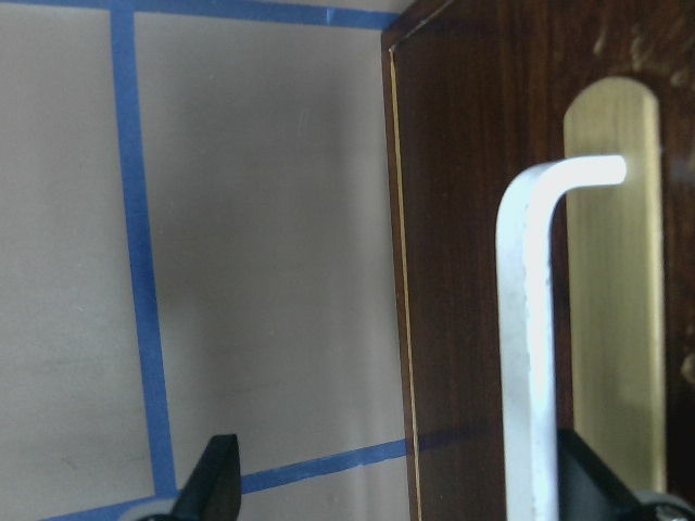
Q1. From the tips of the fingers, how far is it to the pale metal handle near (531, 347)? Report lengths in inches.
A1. 2.4

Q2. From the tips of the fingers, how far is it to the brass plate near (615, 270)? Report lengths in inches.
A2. 3.3

